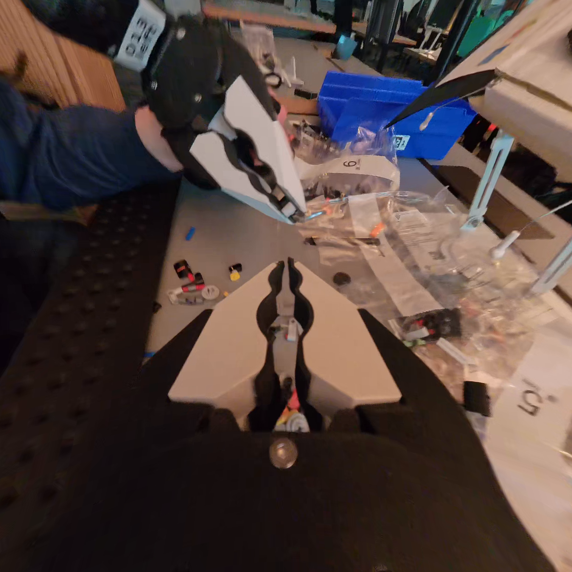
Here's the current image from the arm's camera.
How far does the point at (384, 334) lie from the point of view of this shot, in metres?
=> The distance between the lens and the point at (384, 334) is 0.084 m.
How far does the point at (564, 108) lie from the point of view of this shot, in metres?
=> The distance between the lens and the point at (564, 108) is 0.203 m.
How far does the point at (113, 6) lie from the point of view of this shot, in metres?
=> The distance between the lens and the point at (113, 6) is 0.132 m.
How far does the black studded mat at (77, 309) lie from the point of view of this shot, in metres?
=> The distance between the lens and the black studded mat at (77, 309) is 0.218 m.
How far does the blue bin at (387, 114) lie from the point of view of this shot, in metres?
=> The distance between the lens and the blue bin at (387, 114) is 0.474 m.
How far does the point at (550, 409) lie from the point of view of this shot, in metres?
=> The distance between the lens and the point at (550, 409) is 0.184 m.
